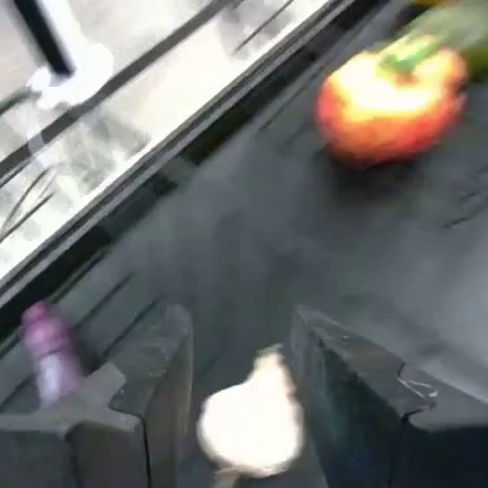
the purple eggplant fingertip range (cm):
18
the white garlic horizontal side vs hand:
right
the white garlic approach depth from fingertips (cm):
8
